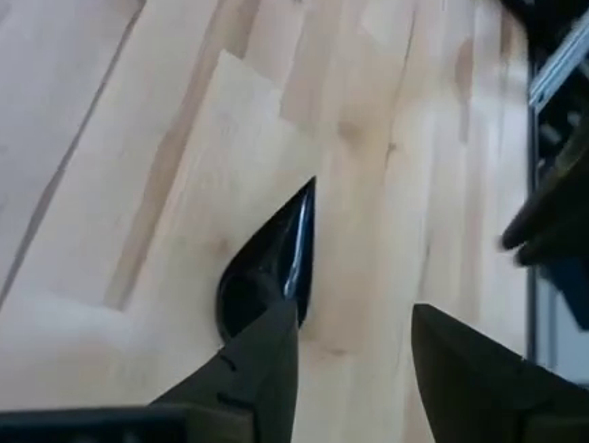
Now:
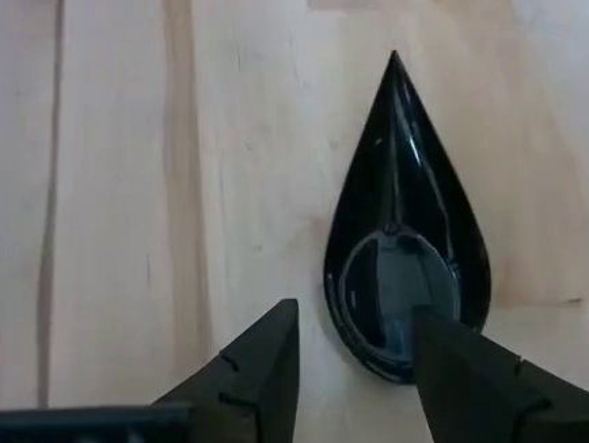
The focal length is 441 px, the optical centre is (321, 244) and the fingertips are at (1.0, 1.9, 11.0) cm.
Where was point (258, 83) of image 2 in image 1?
[228, 146]
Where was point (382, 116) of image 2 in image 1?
[289, 210]
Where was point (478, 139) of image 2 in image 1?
[331, 248]
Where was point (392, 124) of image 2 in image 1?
[292, 217]
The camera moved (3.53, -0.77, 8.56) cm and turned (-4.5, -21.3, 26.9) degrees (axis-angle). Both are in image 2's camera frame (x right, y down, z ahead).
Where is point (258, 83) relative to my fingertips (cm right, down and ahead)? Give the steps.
Match in image 1: (228, 146)
Lens distortion: small
Without the rotation = (228, 146) rotated by (4.5, 21.3, -26.9) degrees = (346, 128)
Parallax in x = 346 - 258 = 88 px
Pixels from centre = 346 - 321 = 25 px
Depth = (focal length × move right - pixels from centre × move ahead) / parallax = (441 × 3.53 - 25 × 8.56) / 88 = (1556.73 - 214) / 88 = 1342.73 / 88 = 15.3 cm
Right of the camera = (x - centre x) × depth / focal length = (258 - 321) × 15.3 / 441 = -2.2 cm
Down from the camera = (y - centre y) × depth / focal length = (83 - 244) × 15.3 / 441 = -5.6 cm
From the fingertips = (right, down, depth) - fingertips = (-2.2, -5.6, 15.3) - (1.0, 1.9, 11.0) = (-3.2, -7.5, 4.3) cm
Would closing now pinch that exact spot? no
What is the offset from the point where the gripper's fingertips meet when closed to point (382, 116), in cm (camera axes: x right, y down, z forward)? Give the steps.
Match in image 1: (289, 210)
Lens distortion: small
Without the rotation = (289, 210) rotated by (4.5, 21.3, -26.9) degrees = (430, 154)
Parallax in x = 430 - 382 = 48 px
Pixels from centre = 430 - 321 = 109 px
Depth = (focal length × move right - pixels from centre × move ahead) / parallax = (441 × 3.53 - 109 × 8.56) / 48 = (1556.73 - 933.04) / 48 = 623.69 / 48 = 13.0 cm
Right of the camera = (x - centre x) × depth / focal length = (382 - 321) × 13.0 / 441 = 1.8 cm
Down from the camera = (y - centre y) × depth / focal length = (116 - 244) × 13.0 / 441 = -3.8 cm
From the fingertips = (right, down, depth) - fingertips = (1.8, -3.8, 13.0) - (1.0, 1.9, 11.0) = (0.8, -5.7, 2.0) cm
Would closing now pinch that exact spot? no
